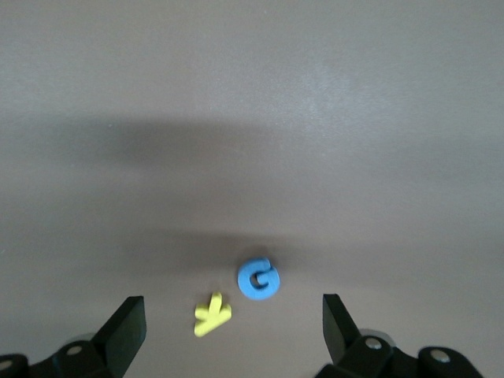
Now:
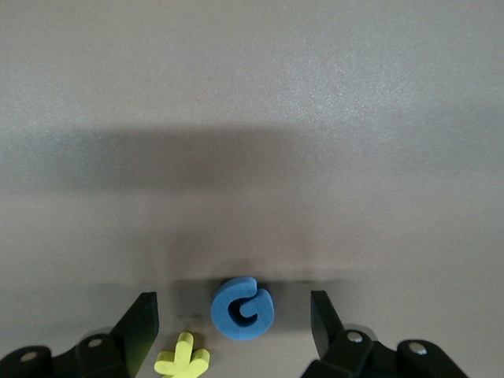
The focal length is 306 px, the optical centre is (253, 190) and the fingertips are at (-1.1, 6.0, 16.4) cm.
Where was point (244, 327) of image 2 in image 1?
[259, 291]
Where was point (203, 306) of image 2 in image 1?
[229, 274]
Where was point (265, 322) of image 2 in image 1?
[273, 288]
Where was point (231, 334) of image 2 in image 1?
[250, 295]
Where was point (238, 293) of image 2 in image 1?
[257, 268]
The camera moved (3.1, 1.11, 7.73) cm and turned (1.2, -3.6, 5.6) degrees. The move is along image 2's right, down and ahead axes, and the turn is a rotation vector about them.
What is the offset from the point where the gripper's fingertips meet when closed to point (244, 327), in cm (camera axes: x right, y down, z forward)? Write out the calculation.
Match in image 1: (259, 291)
Lens distortion: small
Corrected for the turn = (259, 291) rotated by (-1.2, 3.6, -5.6) degrees = (289, 297)
Shift in x = 289 - 244 = 45 px
Pixels from centre = 289 - 253 = 36 px
Depth = (focal length * move right - pixels from centre * move ahead) / shift = (306 * 3.1 - 36 * 7.73) / 45 = (948.6 - 278.28) / 45 = 670.32 / 45 = 14.9 cm
Right of the camera = (x - centre x) * depth / focal length = (244 - 253) * 14.9 / 306 = -0.4 cm
Down from the camera = (y - centre y) * depth / focal length = (327 - 190) * 14.9 / 306 = 6.7 cm
From the fingertips = (right, down, depth) - fingertips = (-0.4, 6.7, 14.9) - (-1.1, 6.0, 16.4) = (0.7, 0.7, -1.5) cm
Between the fingers? yes
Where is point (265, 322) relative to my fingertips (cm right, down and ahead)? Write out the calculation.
Match in image 1: (273, 288)
Lens distortion: small
Corrected for the turn = (273, 288) rotated by (-1.2, 3.6, -5.6) degrees = (303, 292)
Shift in x = 303 - 265 = 38 px
Pixels from centre = 303 - 253 = 50 px
Depth = (focal length * move right - pixels from centre * move ahead) / shift = (306 * 3.1 - 50 * 7.73) / 38 = (948.6 - 386.5) / 38 = 562.1 / 38 = 14.8 cm
Right of the camera = (x - centre x) * depth / focal length = (265 - 253) * 14.8 / 306 = 0.6 cm
Down from the camera = (y - centre y) * depth / focal length = (322 - 190) * 14.8 / 306 = 6.4 cm
From the fingertips = (right, down, depth) - fingertips = (0.6, 6.4, 14.8) - (-1.1, 6.0, 16.4) = (1.7, 0.4, -1.6) cm
Between the fingers? yes
